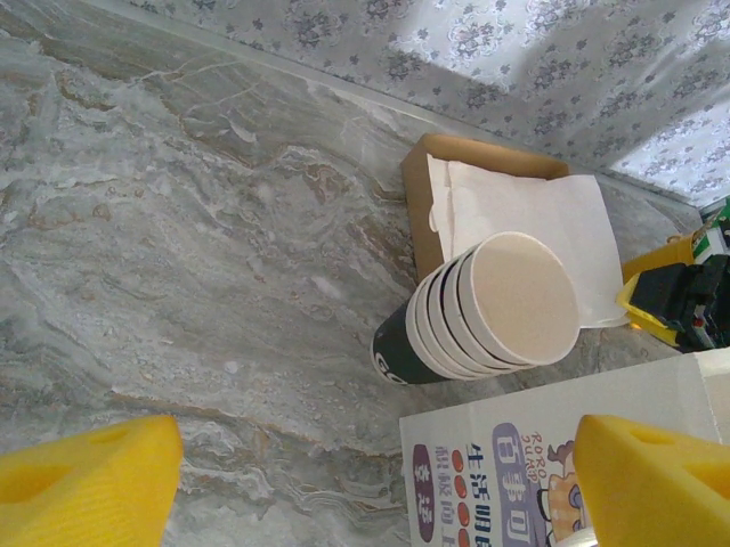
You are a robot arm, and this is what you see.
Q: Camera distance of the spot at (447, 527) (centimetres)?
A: ~31.8 cm
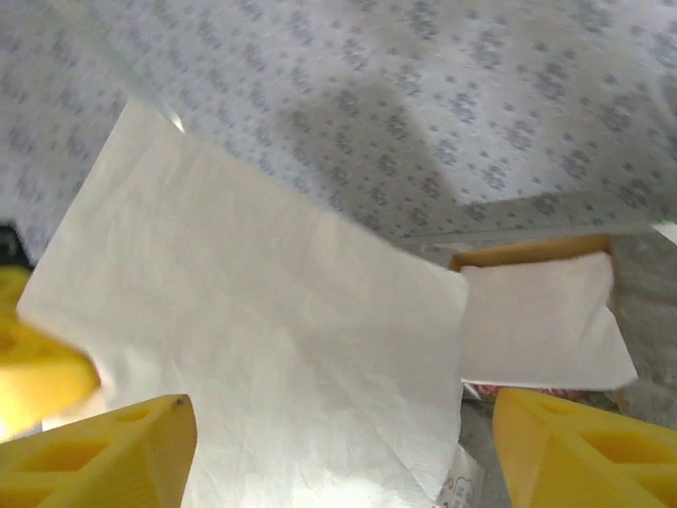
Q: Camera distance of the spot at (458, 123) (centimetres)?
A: ~60.3 cm
